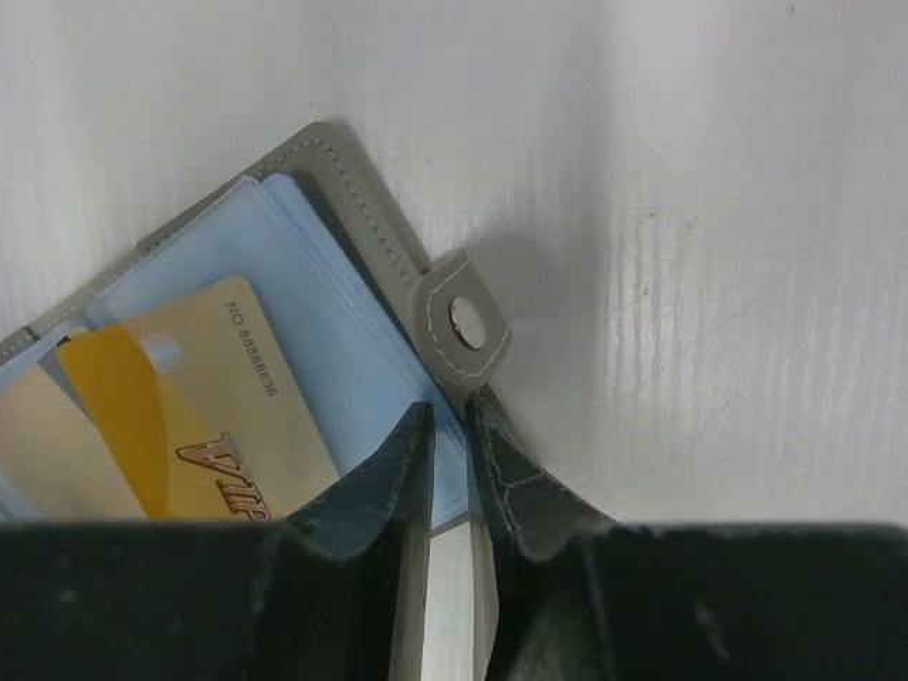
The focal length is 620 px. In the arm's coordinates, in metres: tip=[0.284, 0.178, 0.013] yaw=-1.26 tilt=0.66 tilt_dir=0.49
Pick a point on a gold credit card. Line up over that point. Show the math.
Gold credit card: pixel (179, 375)
Going straight down, the gripper lands at: (451, 403)
Gap right in the picture: about -0.068 m
Gap up in the picture: about 0.007 m
Picture right, in the arm's axes = (cos(yaw), sin(yaw)) = (cos(-1.26), sin(-1.26)) = (0.306, -0.952)
Picture up, in the arm's axes = (-sin(yaw), cos(yaw)) = (0.952, 0.306)
Move = gap right * picture right + gap up * picture up = -0.068 * (0.306, -0.952) + 0.007 * (0.952, 0.306) = (-0.014, 0.067) m
New position = tip + move = (0.284, 0.178) + (-0.014, 0.067) = (0.270, 0.245) m
Distance to move = sqrt((-0.014)^2 + 0.067^2) = 0.068 m
Lined up to begin with (within 0.02 m)? 0.068 >= 0.02, so no
